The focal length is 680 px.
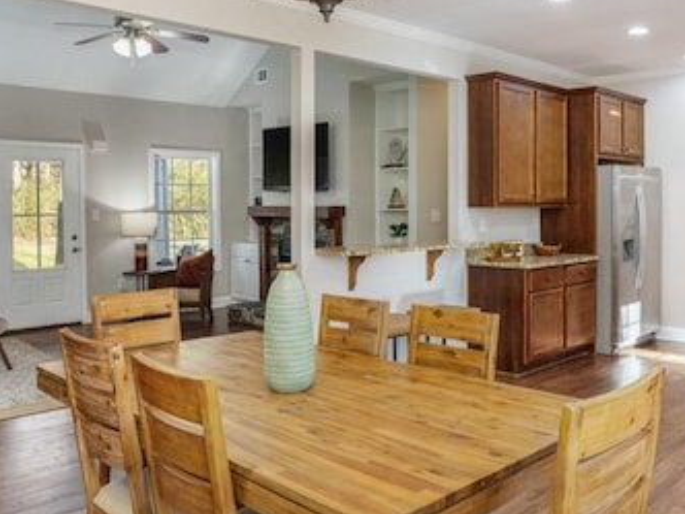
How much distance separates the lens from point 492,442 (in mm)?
1684

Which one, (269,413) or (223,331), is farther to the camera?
(223,331)

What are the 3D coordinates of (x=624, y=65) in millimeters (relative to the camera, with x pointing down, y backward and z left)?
(-1806, -5918, -2645)

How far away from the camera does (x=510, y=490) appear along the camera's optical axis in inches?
62.8

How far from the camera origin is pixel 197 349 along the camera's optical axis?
2923 mm

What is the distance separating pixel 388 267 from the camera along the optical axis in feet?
16.6

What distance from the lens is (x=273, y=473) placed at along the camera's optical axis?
1.58 m

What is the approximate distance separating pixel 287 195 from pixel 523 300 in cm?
419

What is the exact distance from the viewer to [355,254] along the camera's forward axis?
4.58m

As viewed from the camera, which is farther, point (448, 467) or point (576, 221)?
point (576, 221)

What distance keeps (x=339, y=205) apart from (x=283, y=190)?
4.04 ft

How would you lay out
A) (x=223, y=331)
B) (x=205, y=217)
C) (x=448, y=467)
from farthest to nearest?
(x=205, y=217) → (x=223, y=331) → (x=448, y=467)

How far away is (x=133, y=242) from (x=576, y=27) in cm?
601

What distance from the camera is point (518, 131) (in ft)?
17.7

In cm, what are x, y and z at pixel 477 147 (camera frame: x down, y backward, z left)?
(-89, -537, -111)

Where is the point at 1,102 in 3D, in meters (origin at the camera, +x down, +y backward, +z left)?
(-1.67, -7.78, 3.54)

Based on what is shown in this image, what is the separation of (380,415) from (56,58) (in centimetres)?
703

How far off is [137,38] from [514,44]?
319cm

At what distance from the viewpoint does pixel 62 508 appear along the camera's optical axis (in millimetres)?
3335

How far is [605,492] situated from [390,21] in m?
4.00

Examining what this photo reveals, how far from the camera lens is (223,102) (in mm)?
9256

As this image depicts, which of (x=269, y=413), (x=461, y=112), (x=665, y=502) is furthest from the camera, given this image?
(x=461, y=112)
